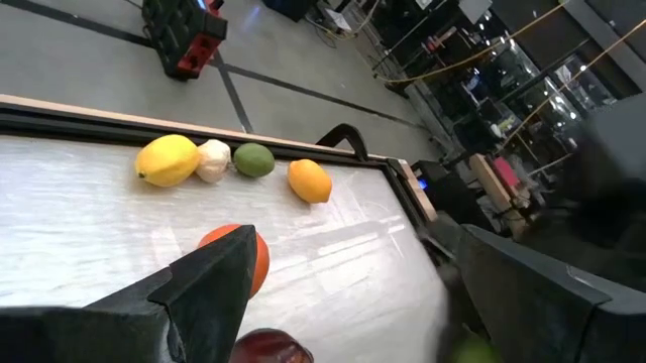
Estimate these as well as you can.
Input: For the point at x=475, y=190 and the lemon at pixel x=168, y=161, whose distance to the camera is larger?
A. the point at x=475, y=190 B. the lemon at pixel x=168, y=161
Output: A.
